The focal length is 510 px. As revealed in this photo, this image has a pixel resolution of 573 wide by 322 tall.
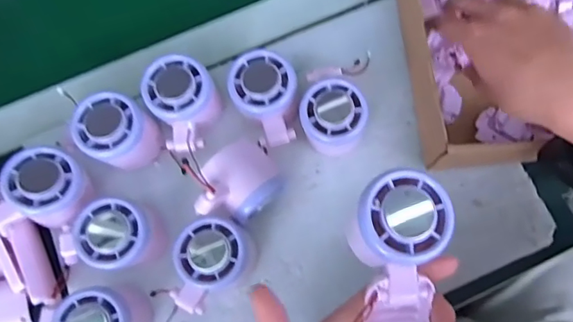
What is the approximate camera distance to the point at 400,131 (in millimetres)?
460

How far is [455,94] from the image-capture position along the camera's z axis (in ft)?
1.470

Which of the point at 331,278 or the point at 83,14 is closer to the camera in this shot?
the point at 331,278

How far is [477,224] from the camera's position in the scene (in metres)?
0.428

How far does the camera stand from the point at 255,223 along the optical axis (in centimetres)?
44.5

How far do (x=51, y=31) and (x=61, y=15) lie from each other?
0.111 ft

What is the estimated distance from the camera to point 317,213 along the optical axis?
45.2 cm

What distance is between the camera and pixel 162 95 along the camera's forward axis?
43.1 centimetres

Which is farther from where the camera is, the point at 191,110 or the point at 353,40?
the point at 353,40

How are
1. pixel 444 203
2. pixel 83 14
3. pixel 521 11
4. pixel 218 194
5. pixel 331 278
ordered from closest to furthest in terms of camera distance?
pixel 444 203, pixel 521 11, pixel 218 194, pixel 331 278, pixel 83 14

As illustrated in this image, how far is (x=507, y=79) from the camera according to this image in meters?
0.333

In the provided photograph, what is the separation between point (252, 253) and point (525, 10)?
290 mm

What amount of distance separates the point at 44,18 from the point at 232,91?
697mm

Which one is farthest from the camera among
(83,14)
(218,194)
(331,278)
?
(83,14)

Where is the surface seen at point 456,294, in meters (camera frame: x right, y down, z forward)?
(0.149, 0.116, 0.423)

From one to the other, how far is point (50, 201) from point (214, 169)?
0.127m

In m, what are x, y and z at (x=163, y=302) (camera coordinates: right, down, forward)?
(-0.102, 0.121, 0.447)

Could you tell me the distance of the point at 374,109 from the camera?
0.467m

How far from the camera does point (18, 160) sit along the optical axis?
427 millimetres

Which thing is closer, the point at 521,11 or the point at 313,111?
the point at 521,11

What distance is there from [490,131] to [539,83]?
0.123 meters

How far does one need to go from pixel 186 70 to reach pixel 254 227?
0.143 m

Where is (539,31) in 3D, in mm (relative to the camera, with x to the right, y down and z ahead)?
(174, -89, 328)
